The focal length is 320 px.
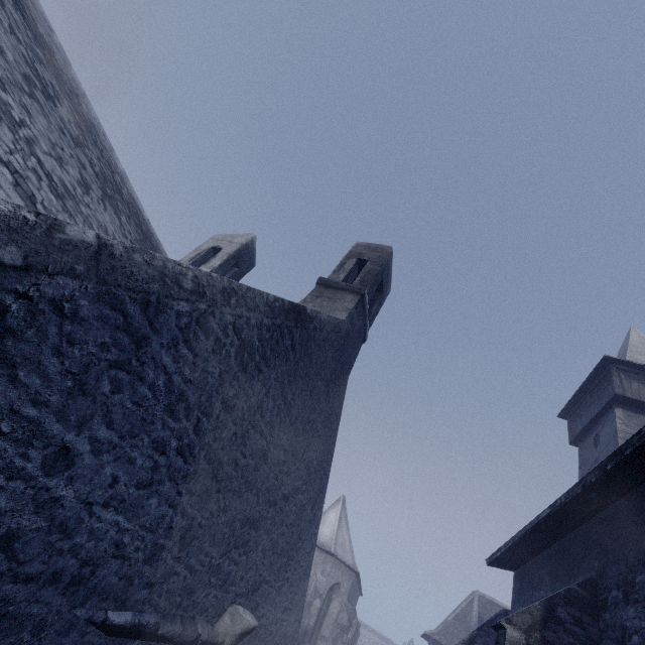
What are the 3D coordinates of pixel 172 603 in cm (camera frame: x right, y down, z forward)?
(-185, 347, 399)

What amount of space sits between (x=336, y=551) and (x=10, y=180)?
88.3ft

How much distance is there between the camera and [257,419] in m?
4.61

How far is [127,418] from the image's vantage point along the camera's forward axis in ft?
8.41

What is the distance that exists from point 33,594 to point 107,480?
80 centimetres

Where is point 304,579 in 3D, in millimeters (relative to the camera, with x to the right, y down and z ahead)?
(-462, 6743, 8445)

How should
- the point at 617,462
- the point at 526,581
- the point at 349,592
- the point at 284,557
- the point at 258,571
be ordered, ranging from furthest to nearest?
the point at 349,592 > the point at 526,581 > the point at 284,557 > the point at 258,571 > the point at 617,462

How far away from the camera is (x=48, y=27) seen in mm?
6492

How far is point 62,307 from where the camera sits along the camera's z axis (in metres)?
1.92

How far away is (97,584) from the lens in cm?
279

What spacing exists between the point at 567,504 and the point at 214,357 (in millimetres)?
6511

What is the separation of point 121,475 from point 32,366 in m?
1.30

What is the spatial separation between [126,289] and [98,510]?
1.80 m

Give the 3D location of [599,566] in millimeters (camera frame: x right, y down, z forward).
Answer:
(4450, 3931, 5188)

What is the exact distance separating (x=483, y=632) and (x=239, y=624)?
6.94m

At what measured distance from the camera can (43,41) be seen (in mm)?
6105

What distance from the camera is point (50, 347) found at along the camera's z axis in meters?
1.92

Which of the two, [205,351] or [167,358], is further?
[205,351]

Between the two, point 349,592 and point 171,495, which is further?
point 349,592

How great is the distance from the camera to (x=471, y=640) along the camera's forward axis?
8281 mm

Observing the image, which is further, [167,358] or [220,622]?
[220,622]

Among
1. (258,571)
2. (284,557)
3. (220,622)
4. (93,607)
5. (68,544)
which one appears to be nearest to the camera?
(68,544)

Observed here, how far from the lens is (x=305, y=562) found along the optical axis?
8258 millimetres
